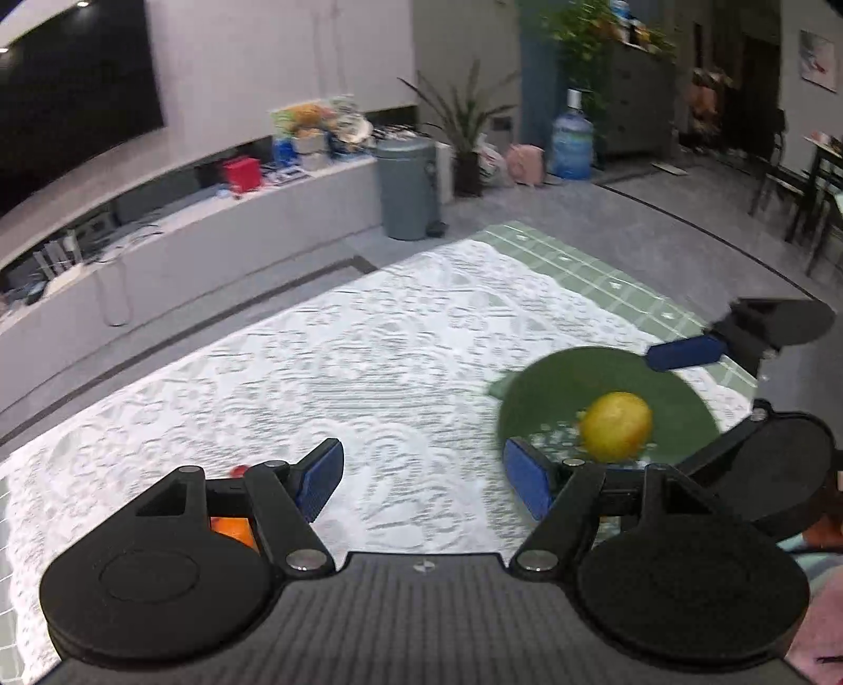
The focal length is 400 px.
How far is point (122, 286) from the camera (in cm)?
115.2
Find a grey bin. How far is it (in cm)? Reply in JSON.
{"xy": [408, 172], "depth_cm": 139.8}
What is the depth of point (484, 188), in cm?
200.9
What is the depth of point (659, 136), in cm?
252.0
